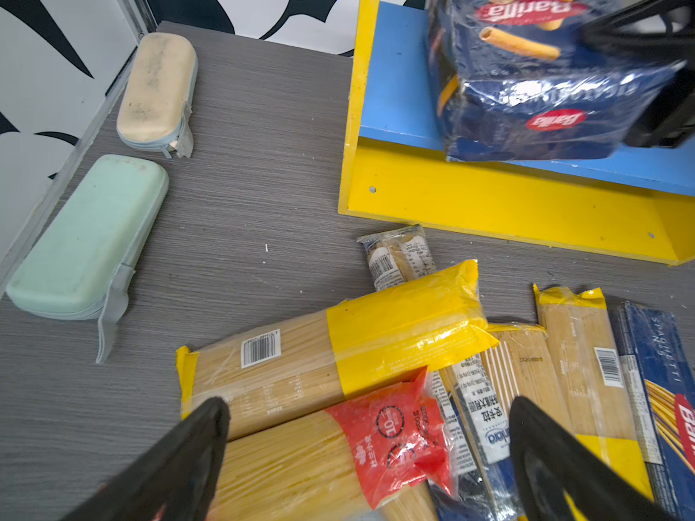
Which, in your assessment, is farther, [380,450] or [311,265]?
[311,265]

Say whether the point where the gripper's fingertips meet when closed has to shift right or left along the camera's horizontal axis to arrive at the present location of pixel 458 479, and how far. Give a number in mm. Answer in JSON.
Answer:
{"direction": "right", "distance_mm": 78}

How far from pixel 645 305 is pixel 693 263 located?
17.3 cm

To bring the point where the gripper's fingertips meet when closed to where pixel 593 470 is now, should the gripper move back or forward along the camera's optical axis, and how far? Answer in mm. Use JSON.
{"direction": "back", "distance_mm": 34}

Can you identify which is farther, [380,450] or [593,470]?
[380,450]

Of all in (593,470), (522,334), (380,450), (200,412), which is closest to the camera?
(593,470)

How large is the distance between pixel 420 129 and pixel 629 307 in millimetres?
338

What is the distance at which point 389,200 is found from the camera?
0.389 meters

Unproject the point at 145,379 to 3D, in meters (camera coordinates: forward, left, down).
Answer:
(0.298, 0.194, 0.107)

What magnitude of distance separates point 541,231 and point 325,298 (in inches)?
12.33

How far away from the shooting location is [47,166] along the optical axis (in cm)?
41.6

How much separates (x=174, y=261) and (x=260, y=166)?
0.156 metres

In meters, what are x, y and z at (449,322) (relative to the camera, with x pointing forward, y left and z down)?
(0.252, -0.090, 0.050)

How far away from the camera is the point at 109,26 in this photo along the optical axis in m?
0.479

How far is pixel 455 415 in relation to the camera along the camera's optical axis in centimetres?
24.9

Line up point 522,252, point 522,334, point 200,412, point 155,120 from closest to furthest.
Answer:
point 200,412 < point 522,334 < point 155,120 < point 522,252

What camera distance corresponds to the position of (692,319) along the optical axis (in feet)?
1.236

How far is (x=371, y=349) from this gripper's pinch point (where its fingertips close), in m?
0.165

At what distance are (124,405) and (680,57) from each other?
50.4 centimetres

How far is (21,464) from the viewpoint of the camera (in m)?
0.267

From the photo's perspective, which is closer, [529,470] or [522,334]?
[529,470]

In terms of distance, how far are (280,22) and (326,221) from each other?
15.17 inches

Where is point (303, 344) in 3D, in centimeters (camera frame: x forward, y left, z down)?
(27.2, 3.9, 7.1)

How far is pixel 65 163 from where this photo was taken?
439mm

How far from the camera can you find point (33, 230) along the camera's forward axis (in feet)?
1.290

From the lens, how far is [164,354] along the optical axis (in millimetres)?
307

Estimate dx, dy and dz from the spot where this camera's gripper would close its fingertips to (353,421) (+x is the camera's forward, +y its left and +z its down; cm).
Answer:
(13.4, -0.1, 6.9)
